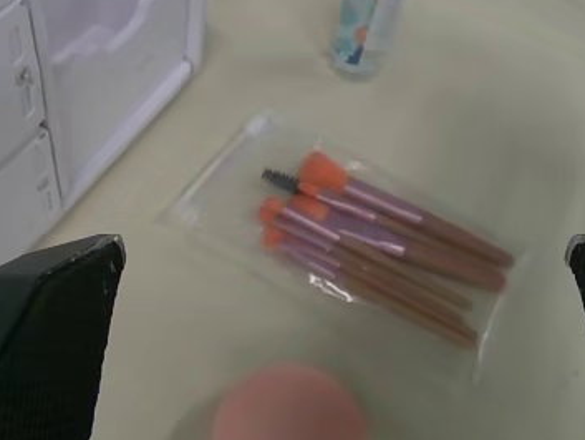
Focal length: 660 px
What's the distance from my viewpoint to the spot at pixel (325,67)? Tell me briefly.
Looks like 379 mm.
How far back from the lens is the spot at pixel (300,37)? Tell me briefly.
Roughly 393 mm from the viewpoint.
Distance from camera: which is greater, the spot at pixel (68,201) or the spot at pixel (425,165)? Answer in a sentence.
The spot at pixel (425,165) sits farther back.
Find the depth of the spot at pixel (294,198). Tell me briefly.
306 mm, roughly.
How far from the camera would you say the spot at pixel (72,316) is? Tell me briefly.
About 80 mm.
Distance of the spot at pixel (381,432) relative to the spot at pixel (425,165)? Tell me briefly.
~148 mm
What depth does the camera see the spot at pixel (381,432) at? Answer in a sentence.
That's 244 mm.
